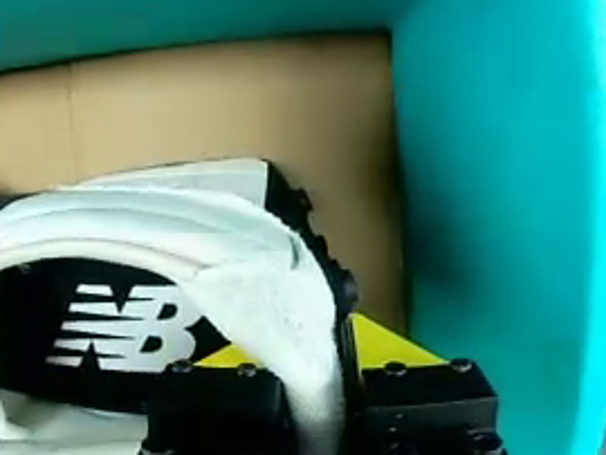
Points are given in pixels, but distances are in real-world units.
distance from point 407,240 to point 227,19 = 119 millimeters.
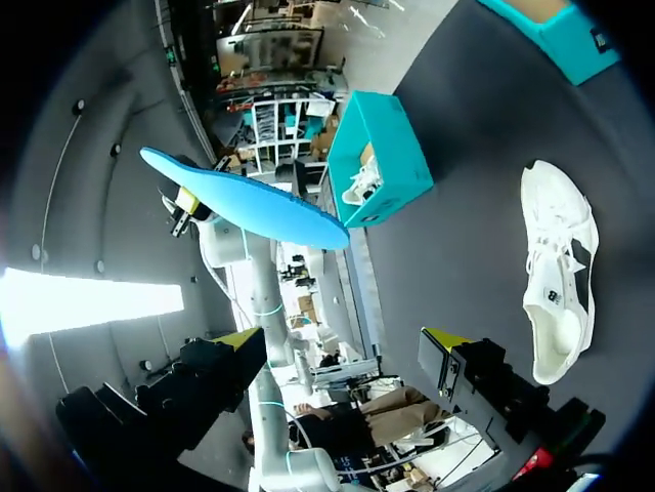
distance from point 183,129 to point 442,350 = 4190 millimeters.
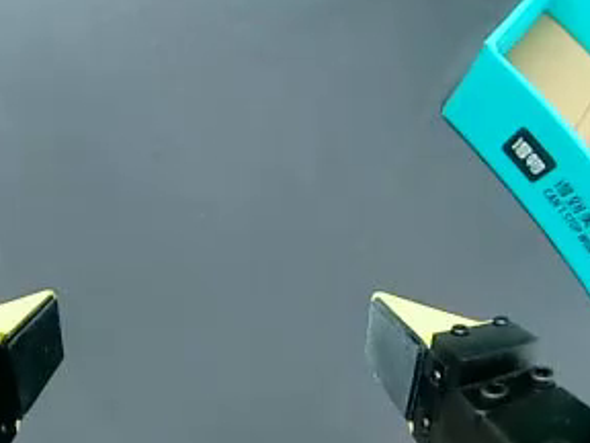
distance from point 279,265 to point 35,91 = 394 millimeters.
